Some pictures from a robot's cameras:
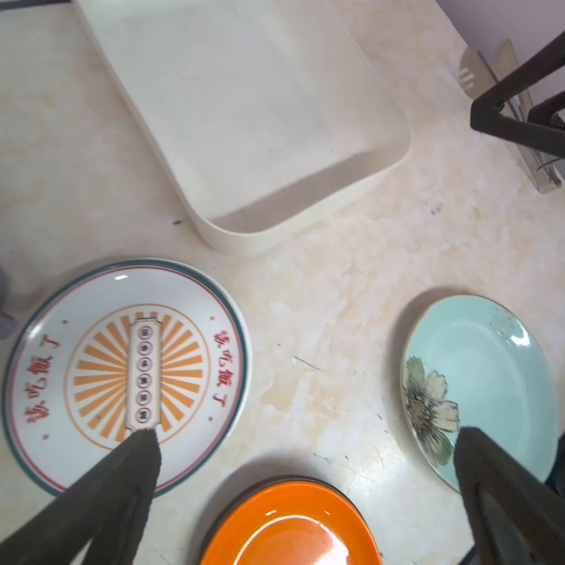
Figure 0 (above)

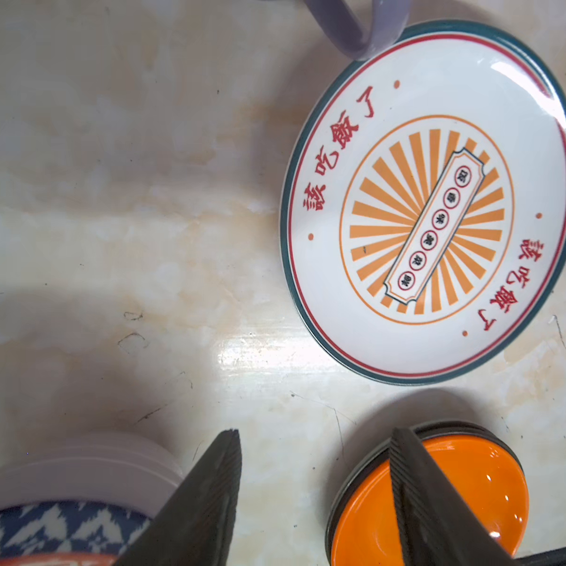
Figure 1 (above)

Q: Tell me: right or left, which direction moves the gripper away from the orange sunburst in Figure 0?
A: Right.
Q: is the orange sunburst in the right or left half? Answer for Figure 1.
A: Right.
